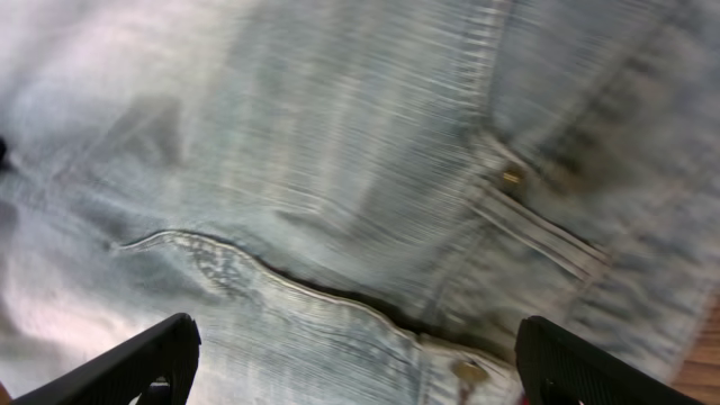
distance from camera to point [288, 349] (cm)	22.5
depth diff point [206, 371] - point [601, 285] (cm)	10.5
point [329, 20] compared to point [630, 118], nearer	point [630, 118]
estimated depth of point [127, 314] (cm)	27.7
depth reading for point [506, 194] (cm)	15.8
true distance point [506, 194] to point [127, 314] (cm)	28.3
